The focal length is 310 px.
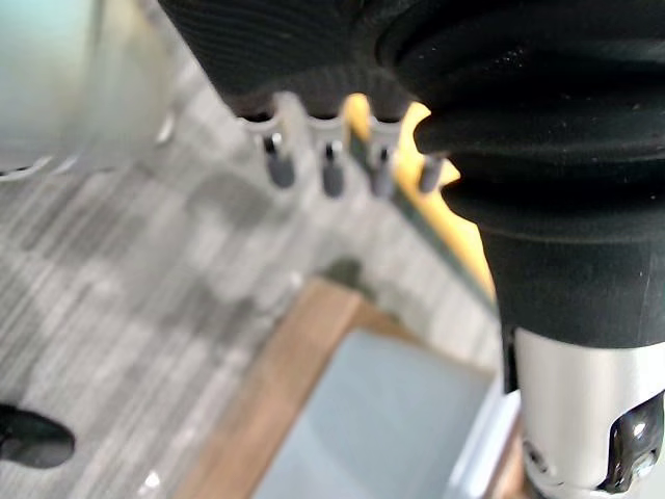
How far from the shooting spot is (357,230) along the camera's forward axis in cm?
76.0

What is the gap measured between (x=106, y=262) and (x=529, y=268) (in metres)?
0.582

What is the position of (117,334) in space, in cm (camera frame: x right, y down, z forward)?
(-35.7, 12.0, 50.4)

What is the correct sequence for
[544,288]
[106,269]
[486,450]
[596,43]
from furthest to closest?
[106,269]
[486,450]
[544,288]
[596,43]

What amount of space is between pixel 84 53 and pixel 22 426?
0.545 m

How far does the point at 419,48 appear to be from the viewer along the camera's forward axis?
51mm

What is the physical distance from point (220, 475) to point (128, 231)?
0.431 meters

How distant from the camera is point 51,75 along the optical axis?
5.59 inches

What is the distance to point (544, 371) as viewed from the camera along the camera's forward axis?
6.7 centimetres

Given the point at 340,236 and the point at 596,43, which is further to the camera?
the point at 340,236

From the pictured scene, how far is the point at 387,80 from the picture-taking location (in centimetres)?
8.0

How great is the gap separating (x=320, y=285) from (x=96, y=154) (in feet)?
1.563

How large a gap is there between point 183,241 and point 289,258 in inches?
8.00

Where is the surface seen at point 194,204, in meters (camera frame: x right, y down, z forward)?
(-0.255, -0.094, 0.546)

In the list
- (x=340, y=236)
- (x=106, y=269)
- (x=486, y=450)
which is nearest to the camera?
(x=486, y=450)

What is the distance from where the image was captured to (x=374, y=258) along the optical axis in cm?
80.8

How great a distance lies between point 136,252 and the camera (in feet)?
1.663

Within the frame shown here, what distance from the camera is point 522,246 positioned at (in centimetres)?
6.1

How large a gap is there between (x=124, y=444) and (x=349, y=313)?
1.430 ft

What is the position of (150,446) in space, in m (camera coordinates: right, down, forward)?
(-0.335, 0.327, 0.552)

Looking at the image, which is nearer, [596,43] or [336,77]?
[596,43]

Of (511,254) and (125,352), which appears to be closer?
(511,254)

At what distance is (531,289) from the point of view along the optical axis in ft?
0.207
